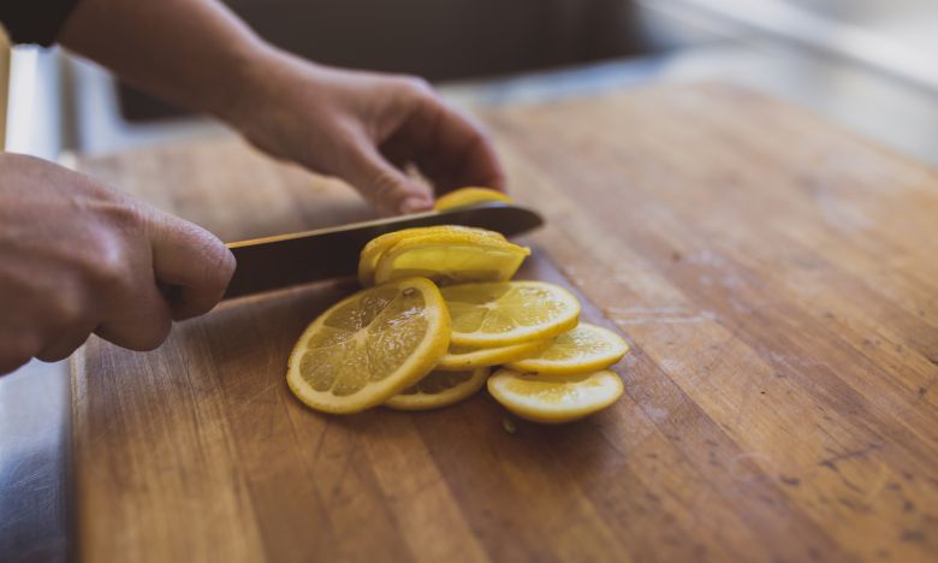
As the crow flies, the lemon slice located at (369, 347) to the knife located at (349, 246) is 0.059 meters.
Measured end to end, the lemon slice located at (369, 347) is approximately 0.063 meters.
